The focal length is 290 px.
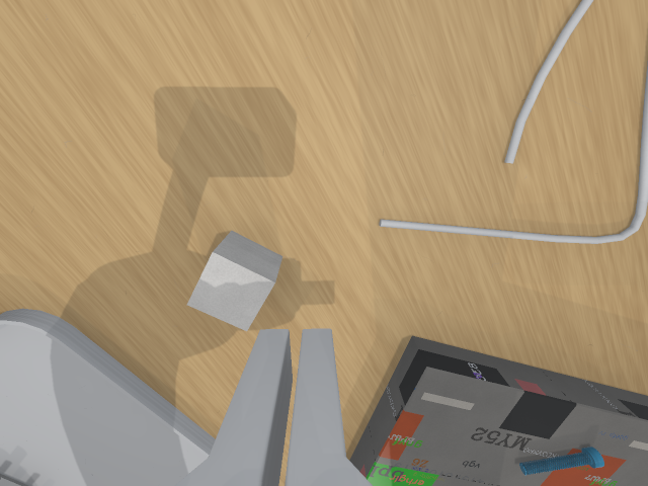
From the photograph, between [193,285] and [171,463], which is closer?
[193,285]

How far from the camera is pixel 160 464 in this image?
7.83 inches

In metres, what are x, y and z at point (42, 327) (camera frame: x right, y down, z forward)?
(-0.146, 0.044, 0.151)

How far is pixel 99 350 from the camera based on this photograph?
16.7 cm

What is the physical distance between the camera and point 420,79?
124 millimetres

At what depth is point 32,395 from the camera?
17.5 cm

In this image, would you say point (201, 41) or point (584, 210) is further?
point (584, 210)

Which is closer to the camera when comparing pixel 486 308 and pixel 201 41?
pixel 201 41

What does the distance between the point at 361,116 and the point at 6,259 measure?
0.190m

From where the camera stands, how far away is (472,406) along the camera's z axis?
0.511 feet

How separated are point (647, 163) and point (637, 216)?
0.026m

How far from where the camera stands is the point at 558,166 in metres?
0.138

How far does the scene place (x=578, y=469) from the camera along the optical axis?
0.576ft

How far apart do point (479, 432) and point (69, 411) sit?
0.244 metres

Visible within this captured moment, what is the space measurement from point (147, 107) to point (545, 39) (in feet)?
0.553

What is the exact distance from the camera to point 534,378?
0.549 feet

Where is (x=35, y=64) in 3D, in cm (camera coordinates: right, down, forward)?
(-11.7, -7.3, 11.9)
